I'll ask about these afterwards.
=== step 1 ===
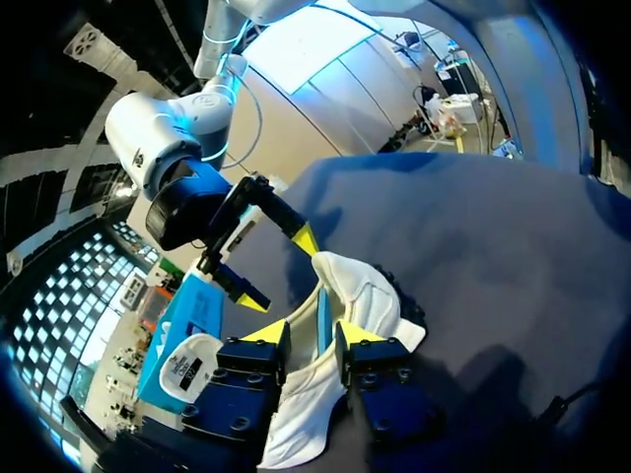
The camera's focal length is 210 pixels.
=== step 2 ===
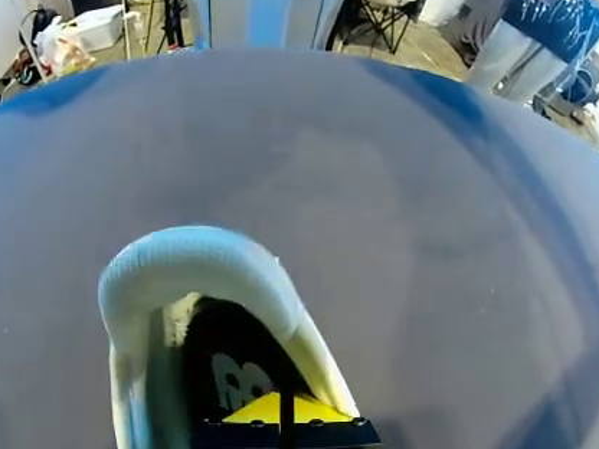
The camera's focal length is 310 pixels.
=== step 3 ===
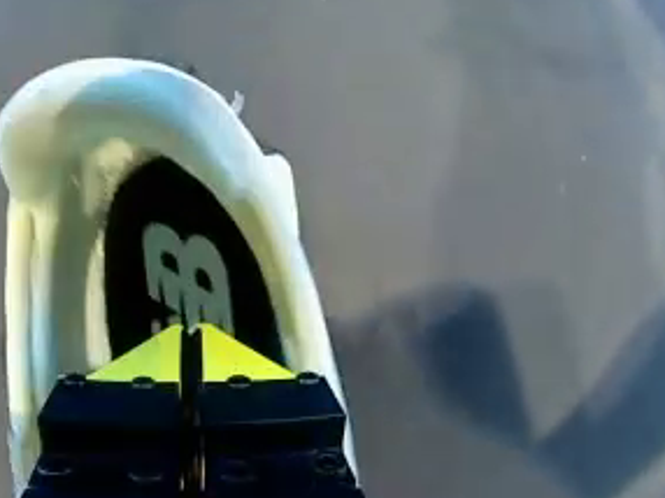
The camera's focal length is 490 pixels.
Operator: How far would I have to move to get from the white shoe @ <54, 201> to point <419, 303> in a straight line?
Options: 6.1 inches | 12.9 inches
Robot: 6.1 inches
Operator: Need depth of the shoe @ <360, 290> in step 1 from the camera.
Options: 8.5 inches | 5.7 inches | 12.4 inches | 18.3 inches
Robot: 5.7 inches
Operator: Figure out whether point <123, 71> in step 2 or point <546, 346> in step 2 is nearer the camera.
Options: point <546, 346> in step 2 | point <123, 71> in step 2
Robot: point <546, 346> in step 2
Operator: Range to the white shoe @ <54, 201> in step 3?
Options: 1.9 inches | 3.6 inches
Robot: 3.6 inches
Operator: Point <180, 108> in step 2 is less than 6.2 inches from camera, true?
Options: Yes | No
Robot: No
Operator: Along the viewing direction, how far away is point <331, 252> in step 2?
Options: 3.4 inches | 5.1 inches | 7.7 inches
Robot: 7.7 inches
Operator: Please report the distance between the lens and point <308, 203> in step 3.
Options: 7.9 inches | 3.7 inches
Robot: 7.9 inches
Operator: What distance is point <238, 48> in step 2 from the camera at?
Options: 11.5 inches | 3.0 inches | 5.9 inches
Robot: 11.5 inches
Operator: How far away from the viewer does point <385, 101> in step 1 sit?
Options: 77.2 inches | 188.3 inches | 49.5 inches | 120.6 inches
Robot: 77.2 inches
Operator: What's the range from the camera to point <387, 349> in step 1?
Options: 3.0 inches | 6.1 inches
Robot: 3.0 inches
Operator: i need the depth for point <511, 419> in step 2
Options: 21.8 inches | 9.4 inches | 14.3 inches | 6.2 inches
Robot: 6.2 inches
